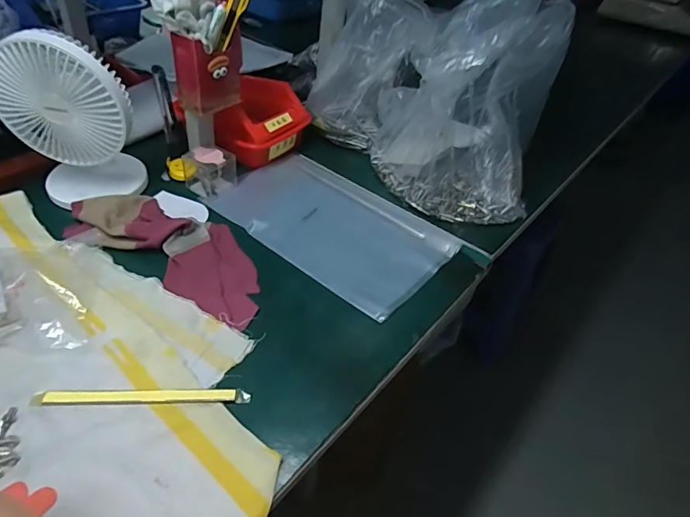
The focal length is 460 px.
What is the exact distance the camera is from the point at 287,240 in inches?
24.48

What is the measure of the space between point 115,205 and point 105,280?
0.132m

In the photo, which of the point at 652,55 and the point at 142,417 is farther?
the point at 652,55

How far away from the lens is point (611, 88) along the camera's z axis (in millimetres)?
1885

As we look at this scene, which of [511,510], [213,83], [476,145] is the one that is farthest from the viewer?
[511,510]

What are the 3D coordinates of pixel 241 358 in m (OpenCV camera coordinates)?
(-0.108, 0.104, 0.478)

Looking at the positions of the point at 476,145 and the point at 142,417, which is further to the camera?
the point at 476,145

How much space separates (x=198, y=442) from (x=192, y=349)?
101mm

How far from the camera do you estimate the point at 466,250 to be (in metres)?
0.644

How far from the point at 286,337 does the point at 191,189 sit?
30.9cm

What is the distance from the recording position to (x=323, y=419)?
1.445ft

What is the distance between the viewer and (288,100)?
2.431ft

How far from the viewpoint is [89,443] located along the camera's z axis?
39.5 cm

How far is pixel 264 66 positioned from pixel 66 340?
589mm

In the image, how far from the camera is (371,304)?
0.553 meters

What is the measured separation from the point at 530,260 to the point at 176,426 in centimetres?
110.0

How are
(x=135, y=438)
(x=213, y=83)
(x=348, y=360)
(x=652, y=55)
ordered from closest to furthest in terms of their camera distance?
(x=135, y=438) < (x=348, y=360) < (x=213, y=83) < (x=652, y=55)

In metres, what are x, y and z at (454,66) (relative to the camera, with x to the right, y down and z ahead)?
(0.119, -0.210, 0.515)

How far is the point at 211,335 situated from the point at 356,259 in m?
0.218

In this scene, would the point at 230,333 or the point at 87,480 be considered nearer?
the point at 87,480

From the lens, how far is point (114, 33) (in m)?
0.952

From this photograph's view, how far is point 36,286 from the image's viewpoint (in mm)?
502

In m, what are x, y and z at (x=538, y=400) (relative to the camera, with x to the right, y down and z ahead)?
(0.551, 0.405, 1.356)
